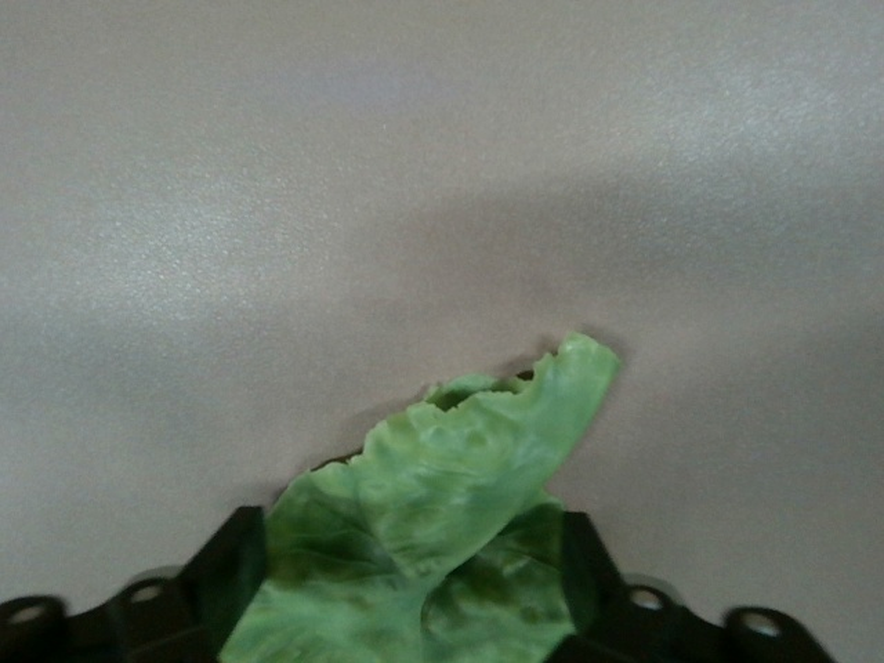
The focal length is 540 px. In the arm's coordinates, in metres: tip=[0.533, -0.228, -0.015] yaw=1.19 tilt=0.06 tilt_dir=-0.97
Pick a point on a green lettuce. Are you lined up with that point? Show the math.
Green lettuce: at (442, 533)
Going straight down, the gripper lands at: (412, 539)
Gap right in the picture ≈ 0.011 m
Gap up in the picture ≈ 0.018 m
Picture right, in the arm's axes = (cos(yaw), sin(yaw)) = (cos(1.19), sin(1.19)) = (0.372, 0.928)
Picture up, in the arm's axes = (-sin(yaw), cos(yaw)) = (-0.928, 0.372)
Move = gap right × picture right + gap up × picture up = 0.011 × (0.372, 0.928) + 0.018 × (-0.928, 0.372) = (-0.013, 0.017) m
Target = tip + move = (0.533, -0.228) + (-0.013, 0.017) = (0.520, -0.211) m
Distance to move = √((-0.013)² + 0.017²) = 0.021 m
Lined up (within 0.02 m)? 0.021 ≥ 0.02, so no
